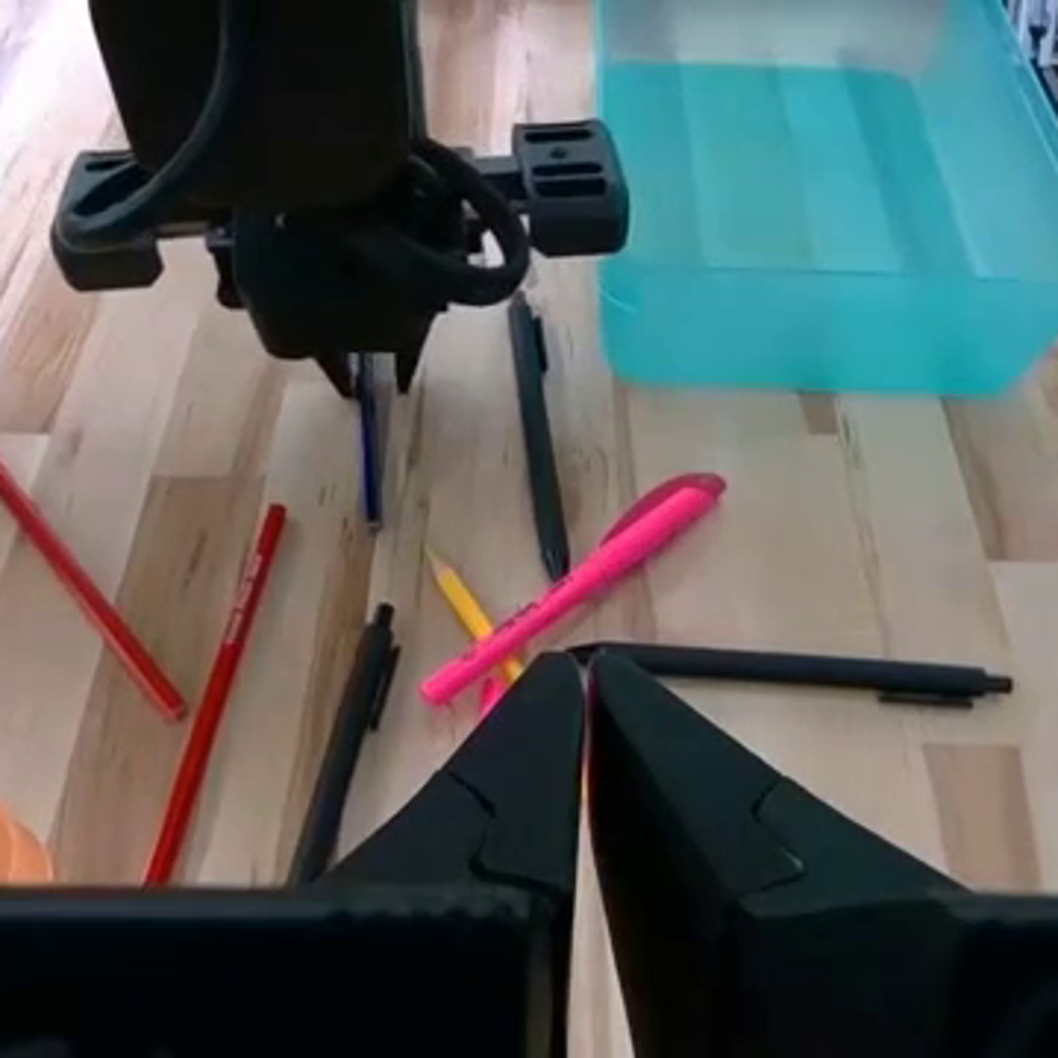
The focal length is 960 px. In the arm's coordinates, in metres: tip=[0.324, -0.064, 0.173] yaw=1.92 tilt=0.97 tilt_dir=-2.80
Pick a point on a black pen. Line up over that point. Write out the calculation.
Black pen: pixel (524, 327)
Spot straight below the gripper: (548, 999)
Error right in the picture ≈ -0.003 m
Error up in the picture ≈ 0.253 m
Picture right, in the arm's axes = (cos(yaw), sin(yaw)) = (cos(1.92), sin(1.92)) = (-0.342, 0.940)
Picture up, in the arm's axes = (-sin(yaw), cos(yaw)) = (-0.940, -0.342)
Move = error right · picture right + error up · picture up = -0.003 · (-0.342, 0.940) + 0.253 · (-0.940, -0.342) = (-0.237, -0.089) m
Target = tip + move = (0.324, -0.064) + (-0.237, -0.089) = (0.087, -0.153) m
Distance to move = √((-0.237)² + (-0.089)²) = 0.253 m
Lined up to begin with (within 0.02 m)? 0.253 ≥ 0.02, so no
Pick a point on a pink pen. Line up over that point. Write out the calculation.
Pink pen: pixel (662, 515)
Spot straight below the gripper: (548, 999)
Error right in the picture ≈ 0.043 m
Error up in the picture ≈ 0.154 m
Picture right, in the arm's axes = (cos(yaw), sin(yaw)) = (cos(1.92), sin(1.92)) = (-0.342, 0.940)
Picture up, in the arm's axes = (-sin(yaw), cos(yaw)) = (-0.940, -0.342)
Move = error right · picture right + error up · picture up = 0.043 · (-0.342, 0.940) + 0.154 · (-0.940, -0.342) = (-0.159, -0.012) m
Target = tip + move = (0.324, -0.064) + (-0.159, -0.012) = (0.165, -0.076) m
Distance to move = √((-0.159)² + (-0.012)²) = 0.159 m
Lined up to begin with (within 0.02 m)? 0.159 ≥ 0.02, so no
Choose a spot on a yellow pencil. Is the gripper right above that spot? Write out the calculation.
Yellow pencil: pixel (448, 577)
Spot straight below the gripper: (548, 999)
Error right in the picture ≈ -0.032 m
Error up in the picture ≈ 0.134 m
Picture right, in the arm's axes = (cos(yaw), sin(yaw)) = (cos(1.92), sin(1.92)) = (-0.342, 0.940)
Picture up, in the arm's axes = (-sin(yaw), cos(yaw)) = (-0.940, -0.342)
Move = error right · picture right + error up · picture up = -0.032 · (-0.342, 0.940) + 0.134 · (-0.940, -0.342) = (-0.115, -0.076) m
Target = tip + move = (0.324, -0.064) + (-0.115, -0.076) = (0.209, -0.140) m
Distance to move = √((-0.115)² + (-0.076)²) = 0.138 m
Lined up (within 0.02 m)? 0.138 ≥ 0.02, so no
